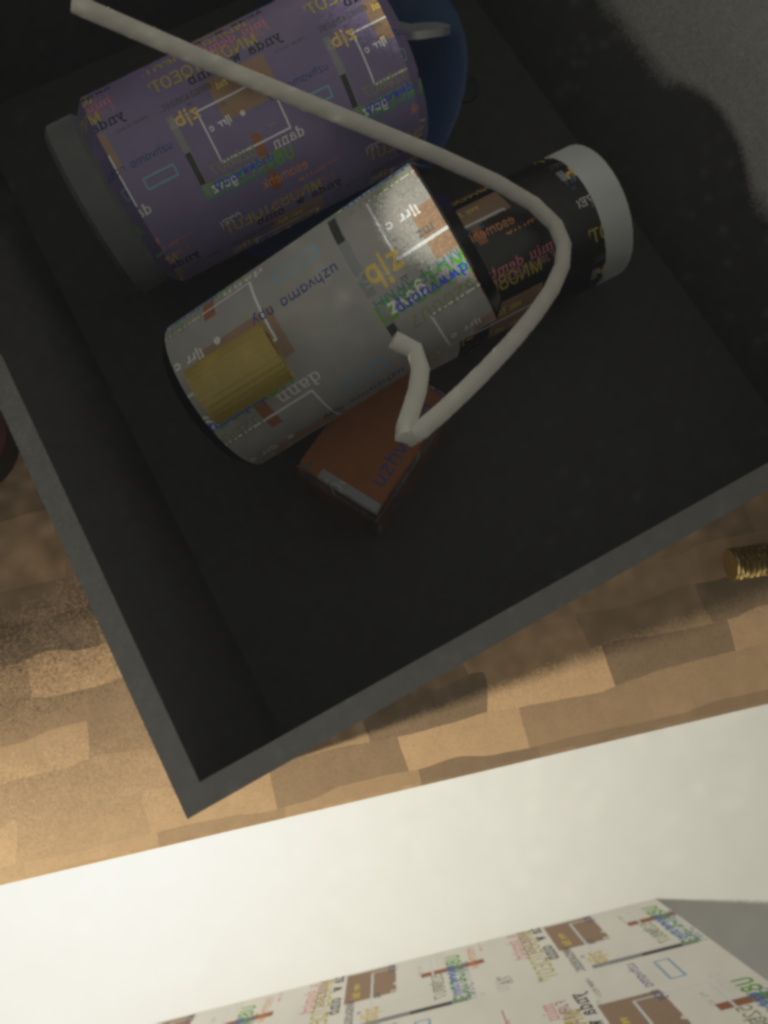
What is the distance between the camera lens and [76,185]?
11.79 inches

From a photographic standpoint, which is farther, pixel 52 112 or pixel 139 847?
pixel 52 112

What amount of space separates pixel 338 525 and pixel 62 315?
0.164 metres

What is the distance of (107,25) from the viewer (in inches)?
11.00

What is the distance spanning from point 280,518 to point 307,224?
15.0cm

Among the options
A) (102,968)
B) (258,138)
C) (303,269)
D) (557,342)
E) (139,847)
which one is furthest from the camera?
(102,968)

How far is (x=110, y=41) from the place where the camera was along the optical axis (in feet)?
1.413

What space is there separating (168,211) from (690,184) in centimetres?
23.9

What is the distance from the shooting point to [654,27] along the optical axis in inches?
13.00

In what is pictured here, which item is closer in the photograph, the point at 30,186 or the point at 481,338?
the point at 481,338

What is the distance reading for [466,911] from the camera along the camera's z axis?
96.6 centimetres

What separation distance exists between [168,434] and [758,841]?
0.966m

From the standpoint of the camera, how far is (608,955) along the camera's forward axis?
0.823 meters

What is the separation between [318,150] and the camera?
1.029ft

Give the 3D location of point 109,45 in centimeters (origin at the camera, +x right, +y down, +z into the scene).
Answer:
(-15.6, -26.5, 43.2)

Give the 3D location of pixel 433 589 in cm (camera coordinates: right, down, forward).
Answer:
(2.4, 3.7, 36.3)

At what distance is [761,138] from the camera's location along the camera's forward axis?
0.307 m
